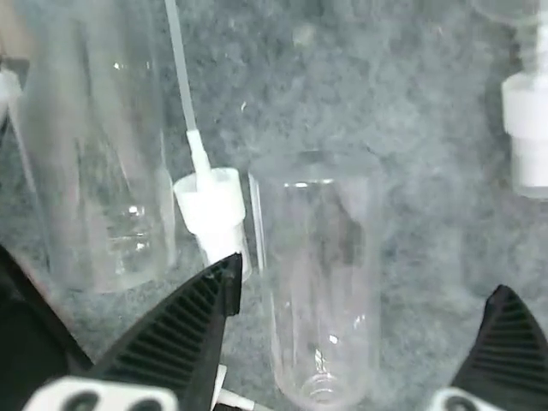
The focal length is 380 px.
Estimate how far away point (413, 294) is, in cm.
16.8
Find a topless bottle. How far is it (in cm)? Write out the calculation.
Location: (320, 257)
Opposite edges: (261, 288), (379, 274)
Span in the image = √((379 − 261)² + (288 − 274)²) = 119 px
Real span ≈ 5.1 cm
Distance from the camera = focal length × real span ÷ span in the image = 380 × 5.1 ÷ 119 = 16.3 cm
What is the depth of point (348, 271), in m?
0.164
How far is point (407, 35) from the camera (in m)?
0.133
